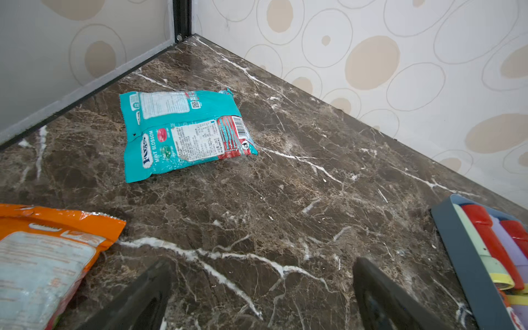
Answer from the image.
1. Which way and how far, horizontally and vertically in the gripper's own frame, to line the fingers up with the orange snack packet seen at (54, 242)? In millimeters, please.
163 mm left, 28 mm down
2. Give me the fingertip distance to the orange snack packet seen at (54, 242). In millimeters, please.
Around 170 mm
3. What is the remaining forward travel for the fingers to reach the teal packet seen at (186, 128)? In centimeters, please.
Around 18 cm
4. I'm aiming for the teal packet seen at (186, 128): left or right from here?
Left
